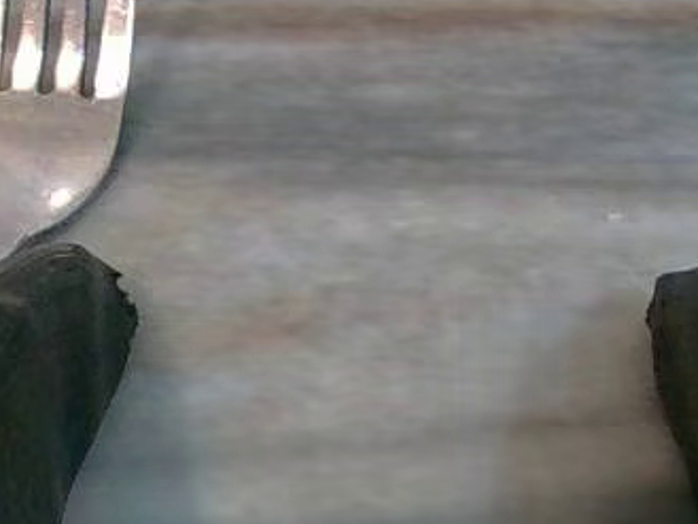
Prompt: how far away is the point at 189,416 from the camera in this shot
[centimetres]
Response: 9.1 centimetres

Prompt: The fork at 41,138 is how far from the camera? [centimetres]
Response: 10.8 centimetres

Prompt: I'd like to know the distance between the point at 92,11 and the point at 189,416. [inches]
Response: 2.5 inches

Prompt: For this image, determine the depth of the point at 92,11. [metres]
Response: 0.122 metres

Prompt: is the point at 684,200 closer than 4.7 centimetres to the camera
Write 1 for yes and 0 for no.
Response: 0

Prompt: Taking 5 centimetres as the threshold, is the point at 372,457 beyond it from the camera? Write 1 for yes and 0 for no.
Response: 1

